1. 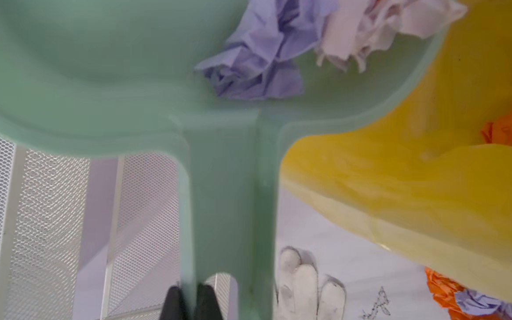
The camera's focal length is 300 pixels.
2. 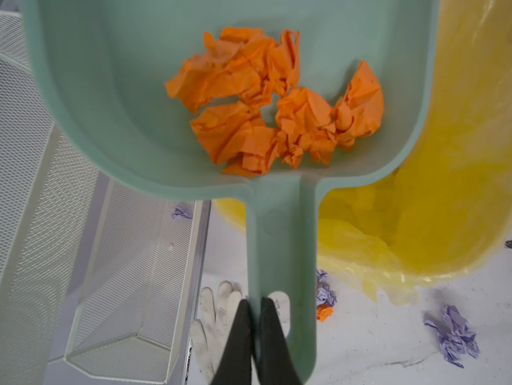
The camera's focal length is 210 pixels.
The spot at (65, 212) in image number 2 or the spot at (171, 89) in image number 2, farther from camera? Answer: The spot at (65, 212) in image number 2
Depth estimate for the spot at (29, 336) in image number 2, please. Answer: 6.8 inches
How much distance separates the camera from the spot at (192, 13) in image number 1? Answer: 3.3 inches
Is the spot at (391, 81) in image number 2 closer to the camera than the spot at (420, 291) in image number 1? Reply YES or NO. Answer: YES
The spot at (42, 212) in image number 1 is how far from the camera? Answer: 6.9 inches
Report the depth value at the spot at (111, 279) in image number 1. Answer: 13.0 inches
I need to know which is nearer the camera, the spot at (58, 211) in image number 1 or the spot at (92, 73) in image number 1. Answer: The spot at (92, 73) in image number 1
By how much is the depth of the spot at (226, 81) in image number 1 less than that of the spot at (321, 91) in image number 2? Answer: 1.2 inches
